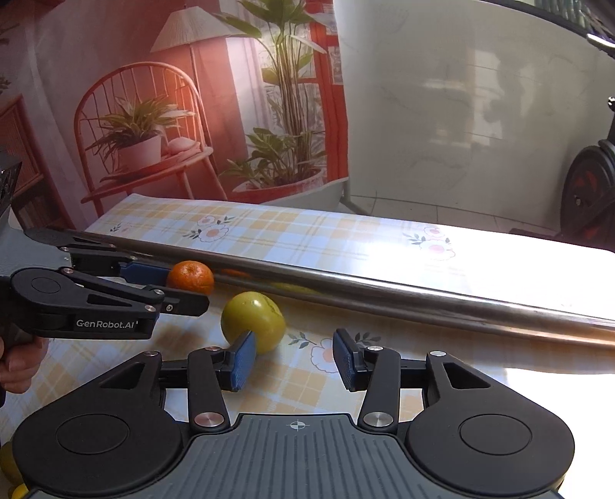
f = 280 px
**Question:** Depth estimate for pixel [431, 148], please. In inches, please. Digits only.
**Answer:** 41.3

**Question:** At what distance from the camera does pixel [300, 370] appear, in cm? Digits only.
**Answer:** 19.9

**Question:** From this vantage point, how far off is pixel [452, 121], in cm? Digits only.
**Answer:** 93.8

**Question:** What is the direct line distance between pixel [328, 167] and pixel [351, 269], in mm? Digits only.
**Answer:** 850

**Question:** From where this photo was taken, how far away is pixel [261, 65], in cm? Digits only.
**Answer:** 72.6

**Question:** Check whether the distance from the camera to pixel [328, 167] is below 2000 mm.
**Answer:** Yes.

